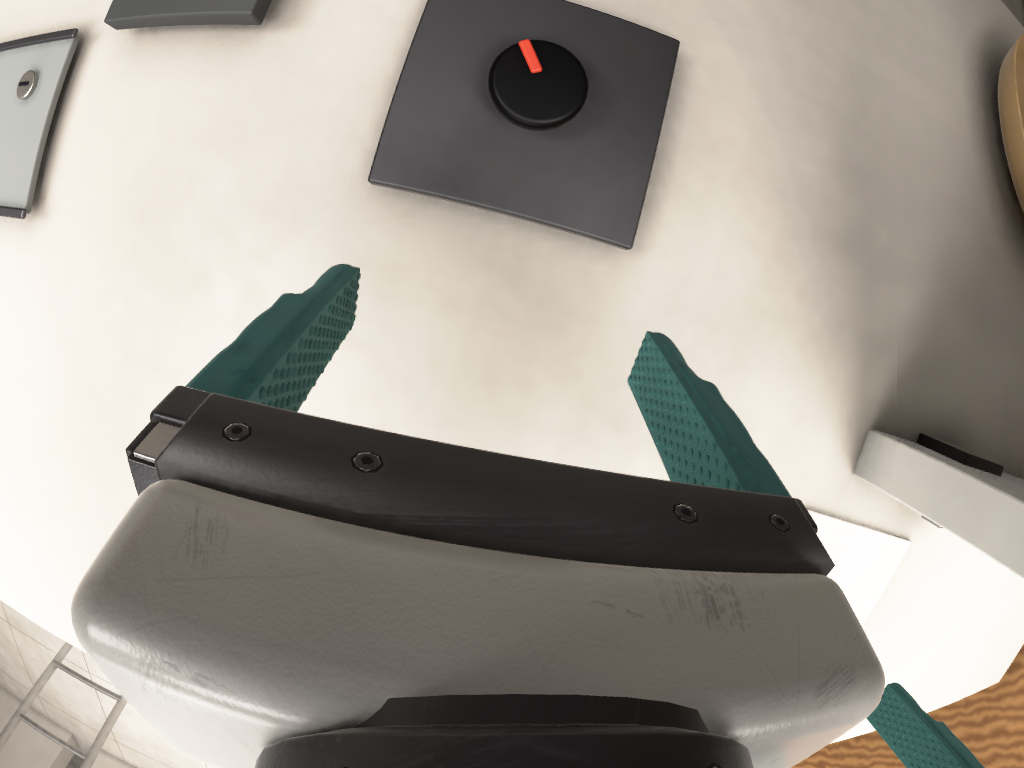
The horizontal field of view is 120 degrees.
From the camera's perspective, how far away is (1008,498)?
180 mm

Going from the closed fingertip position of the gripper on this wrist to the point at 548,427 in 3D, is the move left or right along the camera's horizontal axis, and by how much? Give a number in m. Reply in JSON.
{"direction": "right", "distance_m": 0.026}

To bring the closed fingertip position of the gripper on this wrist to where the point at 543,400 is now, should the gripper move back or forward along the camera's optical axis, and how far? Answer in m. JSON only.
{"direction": "forward", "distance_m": 0.108}

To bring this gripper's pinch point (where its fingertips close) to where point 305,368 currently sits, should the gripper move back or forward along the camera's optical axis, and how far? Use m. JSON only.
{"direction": "back", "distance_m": 0.058}

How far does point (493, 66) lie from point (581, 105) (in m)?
0.049

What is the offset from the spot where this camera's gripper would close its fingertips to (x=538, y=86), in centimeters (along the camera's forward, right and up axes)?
(3.0, 1.8, 12.7)

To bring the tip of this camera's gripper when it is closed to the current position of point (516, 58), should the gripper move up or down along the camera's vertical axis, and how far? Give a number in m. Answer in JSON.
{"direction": "up", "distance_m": 0.142}

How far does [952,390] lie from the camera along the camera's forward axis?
0.325 meters

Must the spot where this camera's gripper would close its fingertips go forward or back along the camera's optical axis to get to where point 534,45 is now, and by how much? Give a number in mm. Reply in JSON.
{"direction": "forward", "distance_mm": 24}

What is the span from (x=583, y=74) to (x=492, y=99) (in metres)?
0.049

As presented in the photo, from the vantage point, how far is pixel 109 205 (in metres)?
0.239

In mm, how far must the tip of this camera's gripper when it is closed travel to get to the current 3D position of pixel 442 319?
101

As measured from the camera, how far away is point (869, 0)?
0.243 m

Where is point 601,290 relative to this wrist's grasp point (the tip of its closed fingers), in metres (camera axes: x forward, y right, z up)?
(0.097, 0.057, 0.033)

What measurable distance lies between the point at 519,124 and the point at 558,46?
0.162 ft

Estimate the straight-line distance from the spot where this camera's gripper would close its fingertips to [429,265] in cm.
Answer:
10.6

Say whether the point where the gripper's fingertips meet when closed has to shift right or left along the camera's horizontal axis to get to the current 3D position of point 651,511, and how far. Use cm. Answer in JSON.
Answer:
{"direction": "right", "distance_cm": 2.6}

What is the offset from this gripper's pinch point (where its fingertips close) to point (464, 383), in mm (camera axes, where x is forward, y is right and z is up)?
(102, -24, -22)

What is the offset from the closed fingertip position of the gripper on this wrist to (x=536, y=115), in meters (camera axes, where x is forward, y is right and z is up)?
(0.033, 0.016, 0.111)

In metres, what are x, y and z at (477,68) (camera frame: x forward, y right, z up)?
(0.230, -0.019, 0.173)
